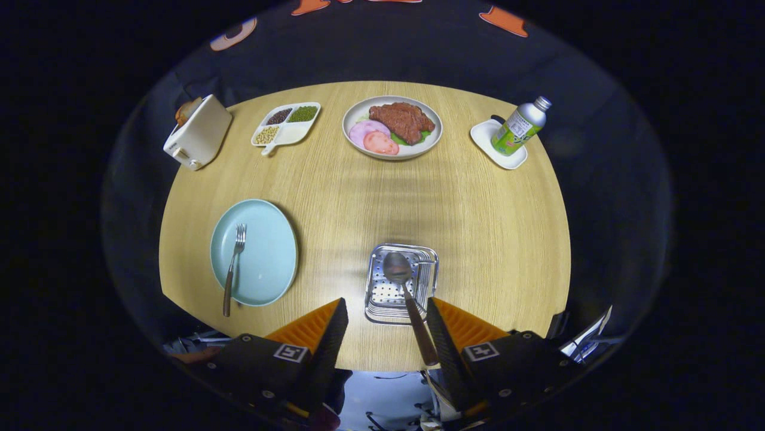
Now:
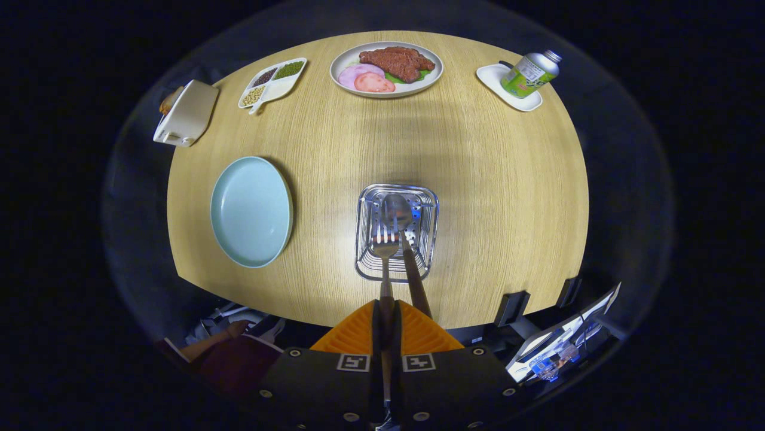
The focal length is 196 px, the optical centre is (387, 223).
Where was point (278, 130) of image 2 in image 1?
[289, 177]
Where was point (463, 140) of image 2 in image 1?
[456, 203]
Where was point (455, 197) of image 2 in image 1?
[448, 255]
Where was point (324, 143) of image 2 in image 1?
[332, 199]
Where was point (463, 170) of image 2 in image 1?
[455, 230]
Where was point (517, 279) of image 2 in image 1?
[506, 321]
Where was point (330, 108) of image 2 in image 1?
[340, 164]
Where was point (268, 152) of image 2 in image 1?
[277, 199]
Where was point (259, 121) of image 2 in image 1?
[270, 164]
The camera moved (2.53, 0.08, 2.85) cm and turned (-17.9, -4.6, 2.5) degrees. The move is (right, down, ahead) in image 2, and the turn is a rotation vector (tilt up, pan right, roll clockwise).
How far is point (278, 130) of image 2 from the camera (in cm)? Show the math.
In image 1: (289, 177)
Lens distortion: too large to triangulate
Estimated depth ≈ 26.9 cm
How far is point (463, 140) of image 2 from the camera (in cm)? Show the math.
In image 1: (456, 203)
Lens distortion: too large to triangulate
Estimated depth ≈ 25.6 cm
